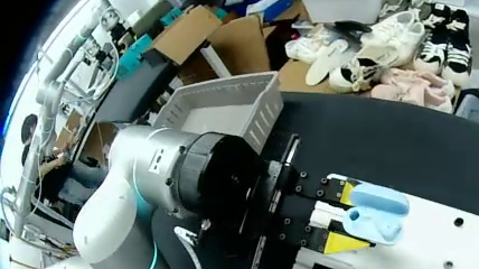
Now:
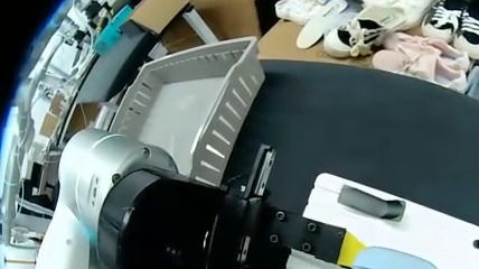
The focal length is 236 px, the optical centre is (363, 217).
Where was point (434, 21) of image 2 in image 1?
[423, 56]
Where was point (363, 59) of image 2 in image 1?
[363, 93]
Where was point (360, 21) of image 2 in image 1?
[360, 60]
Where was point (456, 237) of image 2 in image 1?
[437, 216]
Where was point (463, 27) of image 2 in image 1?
[449, 58]
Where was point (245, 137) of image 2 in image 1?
[269, 149]
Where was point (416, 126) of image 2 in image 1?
[403, 137]
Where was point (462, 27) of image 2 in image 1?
[448, 58]
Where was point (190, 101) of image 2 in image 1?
[219, 123]
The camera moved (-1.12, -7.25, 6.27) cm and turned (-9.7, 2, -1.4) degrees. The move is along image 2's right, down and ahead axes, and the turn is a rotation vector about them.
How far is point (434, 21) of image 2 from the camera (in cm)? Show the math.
Match in image 1: (423, 56)
Lens distortion: too large to triangulate
Depth: about 50.4 cm
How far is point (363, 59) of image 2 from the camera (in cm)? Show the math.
Match in image 1: (363, 93)
Lens distortion: too large to triangulate
Depth: about 56.2 cm
